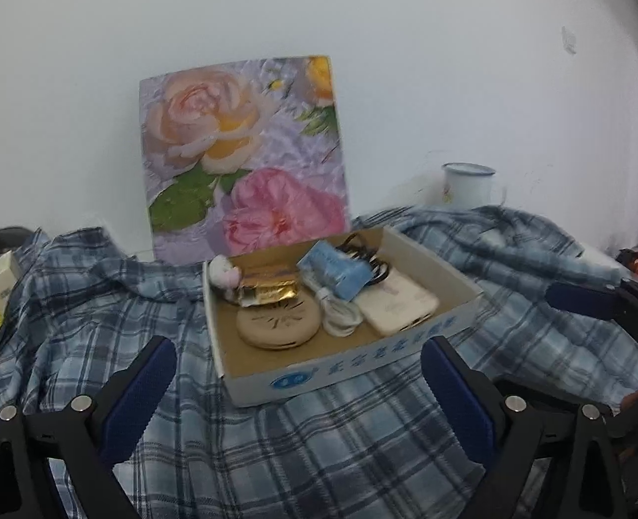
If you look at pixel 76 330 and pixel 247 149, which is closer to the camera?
pixel 76 330

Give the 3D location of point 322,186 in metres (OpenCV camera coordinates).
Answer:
(0.005, -0.108, 0.442)

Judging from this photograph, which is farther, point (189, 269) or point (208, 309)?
point (189, 269)

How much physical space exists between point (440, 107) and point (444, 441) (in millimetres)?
615

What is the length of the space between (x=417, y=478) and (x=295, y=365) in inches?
4.55

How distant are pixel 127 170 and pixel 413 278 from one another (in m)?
0.468

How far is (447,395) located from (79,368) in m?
0.298

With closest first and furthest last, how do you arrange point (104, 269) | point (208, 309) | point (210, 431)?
point (210, 431) → point (208, 309) → point (104, 269)

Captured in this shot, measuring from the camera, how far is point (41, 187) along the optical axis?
1.196 ft

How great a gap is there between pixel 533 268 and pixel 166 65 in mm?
619

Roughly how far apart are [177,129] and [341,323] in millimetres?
349

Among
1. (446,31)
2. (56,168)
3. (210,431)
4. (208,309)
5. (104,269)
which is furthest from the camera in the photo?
(446,31)

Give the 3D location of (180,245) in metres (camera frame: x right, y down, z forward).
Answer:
(-0.199, -0.020, 0.409)

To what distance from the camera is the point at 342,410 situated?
20.8 centimetres

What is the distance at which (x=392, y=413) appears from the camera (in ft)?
0.663

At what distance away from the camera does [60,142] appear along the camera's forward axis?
0.352 meters

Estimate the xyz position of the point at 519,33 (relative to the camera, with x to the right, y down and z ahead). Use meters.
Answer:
(0.573, -0.615, 0.530)

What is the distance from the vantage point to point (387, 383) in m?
0.230

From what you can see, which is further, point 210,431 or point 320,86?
point 320,86

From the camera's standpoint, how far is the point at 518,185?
0.713 meters

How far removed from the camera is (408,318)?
0.905 ft

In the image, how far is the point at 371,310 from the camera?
11.53 inches

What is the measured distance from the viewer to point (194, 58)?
0.384m
